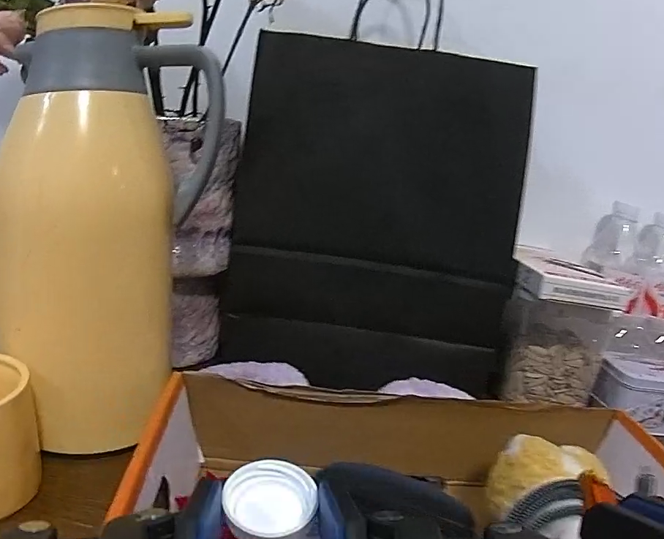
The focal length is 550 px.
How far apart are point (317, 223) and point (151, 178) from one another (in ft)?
0.570

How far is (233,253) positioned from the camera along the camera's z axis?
483 mm

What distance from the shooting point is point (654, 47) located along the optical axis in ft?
1.755

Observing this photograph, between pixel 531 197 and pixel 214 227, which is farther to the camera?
pixel 531 197

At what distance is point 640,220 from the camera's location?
1.902 ft

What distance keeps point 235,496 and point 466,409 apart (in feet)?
0.807

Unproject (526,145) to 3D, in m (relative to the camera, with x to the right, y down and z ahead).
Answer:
(0.170, -0.112, 0.447)

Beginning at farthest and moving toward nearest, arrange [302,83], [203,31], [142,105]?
1. [302,83]
2. [203,31]
3. [142,105]

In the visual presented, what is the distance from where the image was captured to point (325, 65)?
0.456 meters

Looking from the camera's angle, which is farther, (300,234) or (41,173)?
(300,234)

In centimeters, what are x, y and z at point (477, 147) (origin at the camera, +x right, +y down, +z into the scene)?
(12.7, -10.9, 45.5)

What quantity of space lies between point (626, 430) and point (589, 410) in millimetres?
33

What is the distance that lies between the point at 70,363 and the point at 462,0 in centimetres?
52.1

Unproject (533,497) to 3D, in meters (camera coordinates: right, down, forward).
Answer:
(0.109, 0.114, 0.253)

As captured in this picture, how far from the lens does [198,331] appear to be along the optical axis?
1.660 feet

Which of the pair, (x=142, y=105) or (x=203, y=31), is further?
(x=203, y=31)

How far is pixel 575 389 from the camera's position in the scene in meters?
0.494

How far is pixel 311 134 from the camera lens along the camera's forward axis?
1.524 ft

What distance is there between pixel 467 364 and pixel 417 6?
0.377 metres

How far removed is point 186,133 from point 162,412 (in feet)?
0.858

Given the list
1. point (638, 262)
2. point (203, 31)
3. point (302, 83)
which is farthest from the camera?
point (638, 262)

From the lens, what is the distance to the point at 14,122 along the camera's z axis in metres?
0.307

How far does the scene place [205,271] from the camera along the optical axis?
0.480 metres
